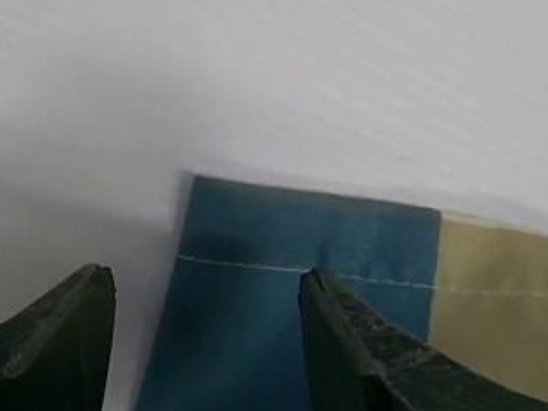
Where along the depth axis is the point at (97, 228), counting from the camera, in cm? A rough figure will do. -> 15 centimeters.
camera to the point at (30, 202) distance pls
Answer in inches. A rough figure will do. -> 6 inches.
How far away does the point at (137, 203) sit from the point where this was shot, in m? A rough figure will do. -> 0.16 meters.
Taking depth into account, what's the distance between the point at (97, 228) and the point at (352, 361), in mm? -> 82 millimeters.
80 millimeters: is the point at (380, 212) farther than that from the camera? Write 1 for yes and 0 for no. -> 1
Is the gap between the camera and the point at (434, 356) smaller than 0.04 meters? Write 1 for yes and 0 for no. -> 0
